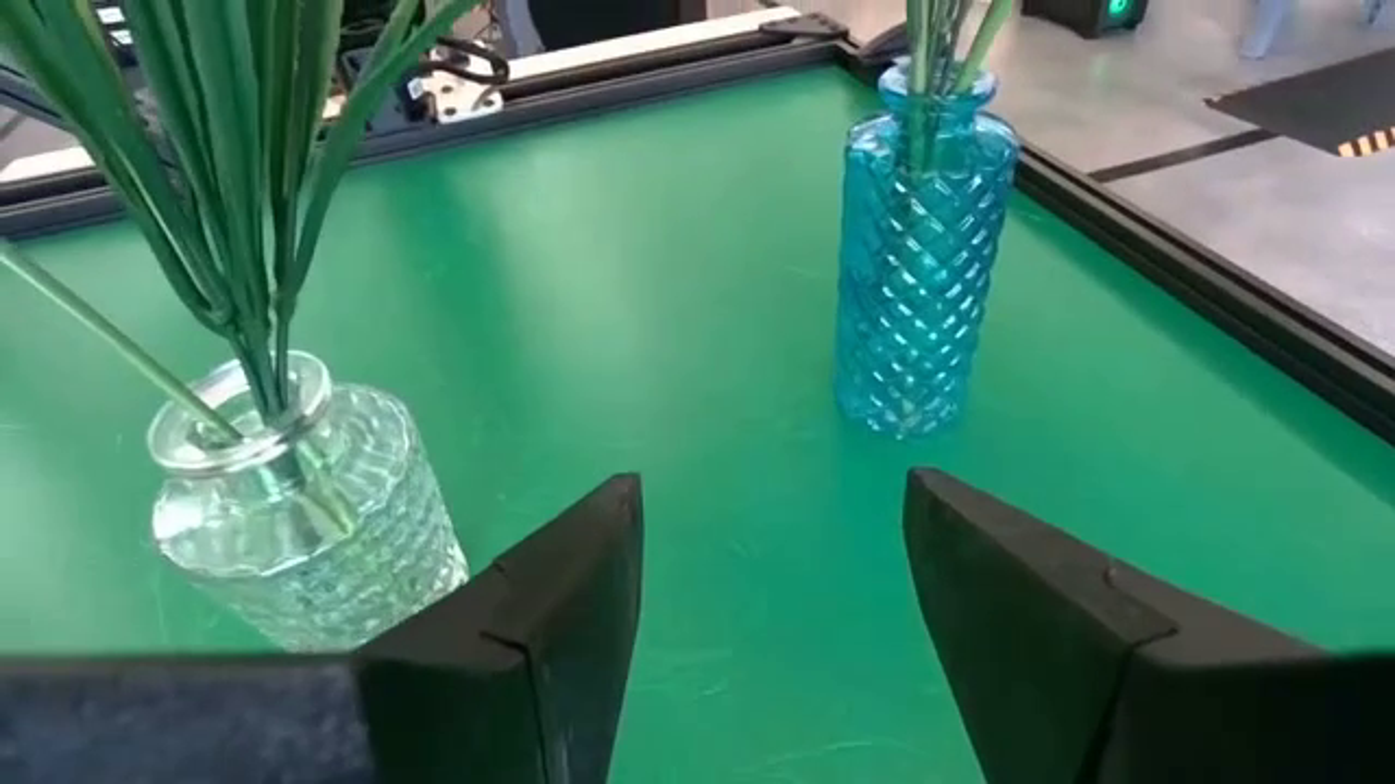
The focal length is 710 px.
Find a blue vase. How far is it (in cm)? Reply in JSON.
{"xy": [931, 151], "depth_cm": 22.0}
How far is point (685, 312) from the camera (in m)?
0.36
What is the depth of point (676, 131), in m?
0.52
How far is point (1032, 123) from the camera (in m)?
2.31
